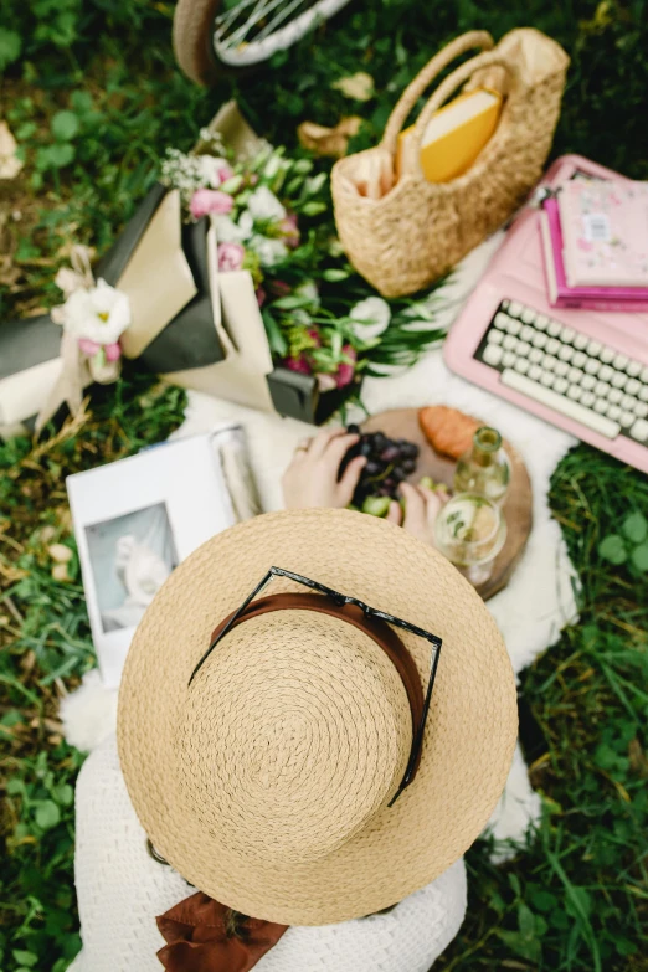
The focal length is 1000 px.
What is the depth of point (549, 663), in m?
1.290
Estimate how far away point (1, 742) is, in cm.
134.6
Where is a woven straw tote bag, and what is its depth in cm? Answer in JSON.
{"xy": [461, 202], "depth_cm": 121.5}
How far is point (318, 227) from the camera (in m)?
1.321
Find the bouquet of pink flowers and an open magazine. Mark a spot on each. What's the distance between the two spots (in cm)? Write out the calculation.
Bouquet of pink flowers: pixel (296, 263), depth ≈ 125.8 cm
Open magazine: pixel (152, 526), depth ≈ 126.2 cm
Gap across the image ≈ 37.8 cm
Depth gap = 126.2 - 125.8 = 0.4 cm
Distance = sqrt(gap across the image^2 + depth gap^2) = sqrt(37.8^2 + 0.4^2) = 37.8 cm
